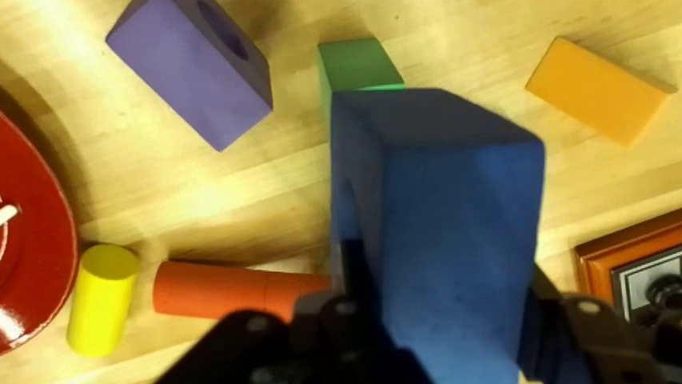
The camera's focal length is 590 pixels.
the yellow cylinder maximum length (centimeters) ... 8.1
true distance the yellow cylinder @ (107, 270) to the blue block @ (438, 165) (centimeters) ... 31.6
